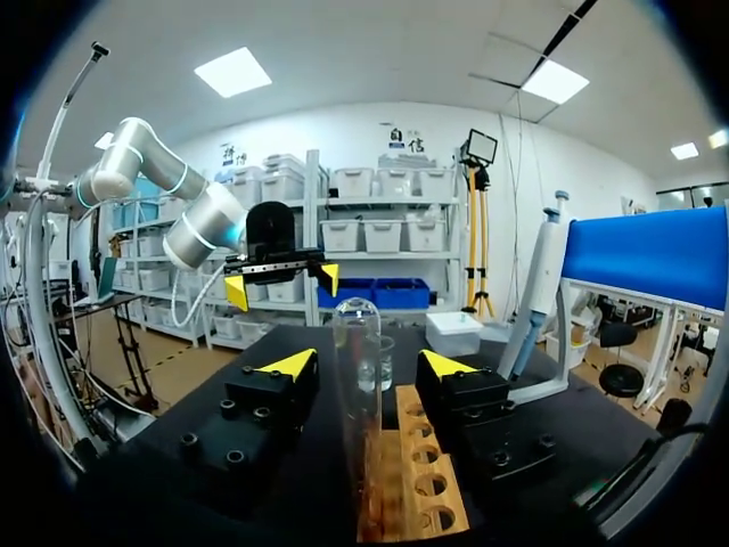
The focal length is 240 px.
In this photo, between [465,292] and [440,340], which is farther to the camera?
[465,292]

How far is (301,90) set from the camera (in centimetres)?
192.3

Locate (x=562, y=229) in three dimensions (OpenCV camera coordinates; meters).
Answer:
(0.215, -0.041, 0.202)

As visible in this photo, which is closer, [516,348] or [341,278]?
[516,348]

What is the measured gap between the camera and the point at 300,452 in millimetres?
212

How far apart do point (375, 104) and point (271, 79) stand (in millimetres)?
1159

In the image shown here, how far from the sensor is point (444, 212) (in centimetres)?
213.6

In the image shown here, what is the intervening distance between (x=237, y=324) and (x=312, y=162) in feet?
5.361

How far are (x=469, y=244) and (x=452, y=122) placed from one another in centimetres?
152.1

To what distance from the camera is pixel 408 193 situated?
179.9 centimetres

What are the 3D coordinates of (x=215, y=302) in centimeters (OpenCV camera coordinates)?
(-143.8, 33.8, 190.3)

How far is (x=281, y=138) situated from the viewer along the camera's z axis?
230.6 centimetres

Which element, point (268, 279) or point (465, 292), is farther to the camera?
point (465, 292)

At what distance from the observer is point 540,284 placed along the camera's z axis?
0.704 feet

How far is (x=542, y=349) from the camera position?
1859 mm

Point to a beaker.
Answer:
(382,367)

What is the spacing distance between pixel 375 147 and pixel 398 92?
2.238 ft

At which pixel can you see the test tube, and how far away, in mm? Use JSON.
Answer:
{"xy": [355, 343], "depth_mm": 95}

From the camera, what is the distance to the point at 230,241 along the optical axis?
404 mm
